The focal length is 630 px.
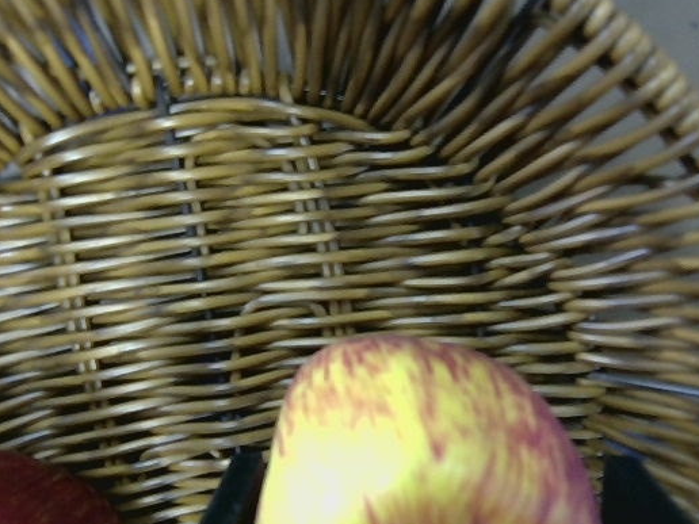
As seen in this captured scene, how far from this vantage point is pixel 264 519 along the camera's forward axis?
4.32 inches

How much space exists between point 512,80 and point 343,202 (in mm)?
52

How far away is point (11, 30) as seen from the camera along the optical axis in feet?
0.435

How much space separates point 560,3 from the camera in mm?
112

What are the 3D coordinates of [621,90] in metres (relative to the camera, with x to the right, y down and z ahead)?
(0.053, -0.033, 0.121)

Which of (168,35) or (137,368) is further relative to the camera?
(137,368)

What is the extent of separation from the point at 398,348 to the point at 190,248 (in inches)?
2.77

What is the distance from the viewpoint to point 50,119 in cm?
15.1

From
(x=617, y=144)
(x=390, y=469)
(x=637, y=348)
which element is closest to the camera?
(x=390, y=469)

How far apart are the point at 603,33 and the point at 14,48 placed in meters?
0.117

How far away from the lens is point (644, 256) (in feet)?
0.474

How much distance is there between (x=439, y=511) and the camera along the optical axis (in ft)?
0.321

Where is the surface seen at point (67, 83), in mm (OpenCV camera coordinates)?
(-63, -40, 144)

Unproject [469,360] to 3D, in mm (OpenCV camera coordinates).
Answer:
(22, 18, 115)

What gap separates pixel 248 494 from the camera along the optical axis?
0.402ft

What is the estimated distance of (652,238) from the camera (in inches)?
5.53

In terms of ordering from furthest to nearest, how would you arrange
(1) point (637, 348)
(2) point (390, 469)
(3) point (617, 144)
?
(1) point (637, 348), (3) point (617, 144), (2) point (390, 469)

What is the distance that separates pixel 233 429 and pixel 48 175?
0.079 metres

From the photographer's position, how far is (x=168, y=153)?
15.3 cm

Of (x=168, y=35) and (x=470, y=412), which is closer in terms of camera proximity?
(x=470, y=412)

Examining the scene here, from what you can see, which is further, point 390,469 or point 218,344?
point 218,344

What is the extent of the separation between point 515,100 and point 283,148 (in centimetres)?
5.6

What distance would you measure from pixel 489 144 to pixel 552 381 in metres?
0.068
